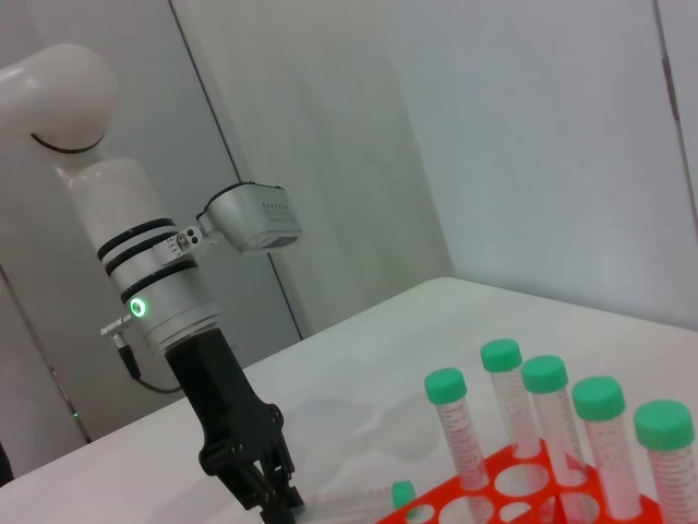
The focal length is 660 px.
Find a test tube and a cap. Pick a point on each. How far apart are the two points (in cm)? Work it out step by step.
Test tube: pixel (500, 355), depth ≈ 34.1 cm
Cap: pixel (662, 420), depth ≈ 24.6 cm
Gap across the image ≈ 4.1 cm
Depth gap = 34.1 − 24.6 = 9.5 cm
Distance = √(gap across the image² + depth gap²) = √(4.1² + 9.5²) = 10.3 cm
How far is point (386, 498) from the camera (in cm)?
46.3
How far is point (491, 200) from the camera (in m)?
0.751
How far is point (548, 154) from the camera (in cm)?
63.4
